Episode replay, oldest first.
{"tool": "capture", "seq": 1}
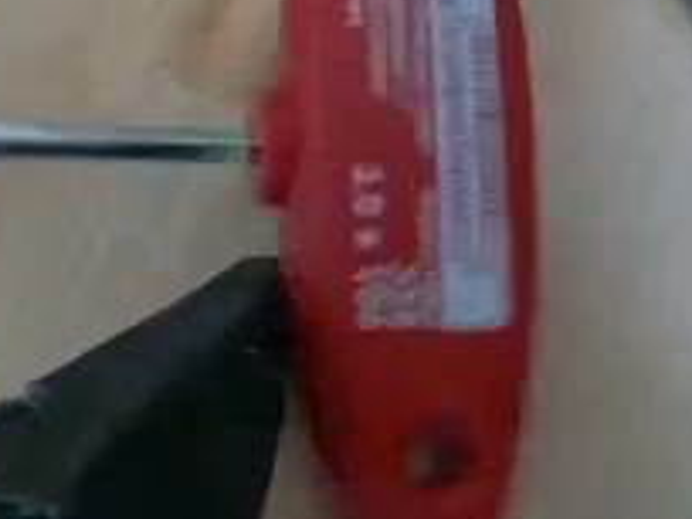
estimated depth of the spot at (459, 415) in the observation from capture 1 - 3.7 in
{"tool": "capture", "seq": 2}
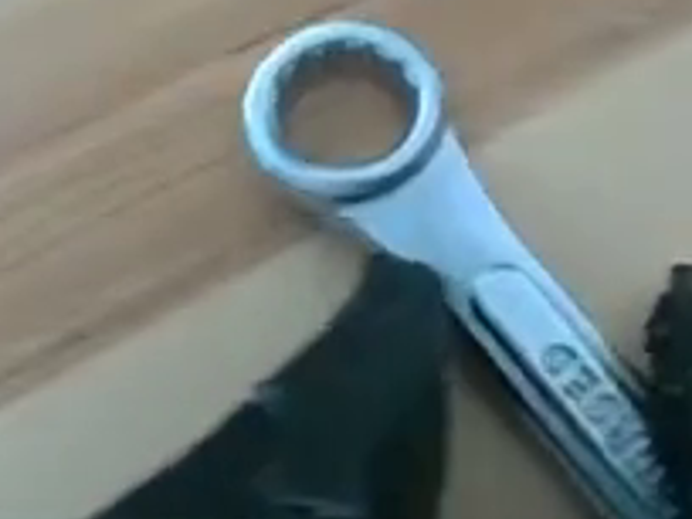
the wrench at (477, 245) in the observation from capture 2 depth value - 4.0 in
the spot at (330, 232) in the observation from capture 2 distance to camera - 4.2 in
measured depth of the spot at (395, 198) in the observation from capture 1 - 3.6 in
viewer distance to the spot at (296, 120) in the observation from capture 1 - 3.7 in
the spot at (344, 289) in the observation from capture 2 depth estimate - 4.2 in
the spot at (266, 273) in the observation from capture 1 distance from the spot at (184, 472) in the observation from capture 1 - 1.0 in
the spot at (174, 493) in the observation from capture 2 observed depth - 2.6 in
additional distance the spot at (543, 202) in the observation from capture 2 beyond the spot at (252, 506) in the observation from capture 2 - 1.6 in
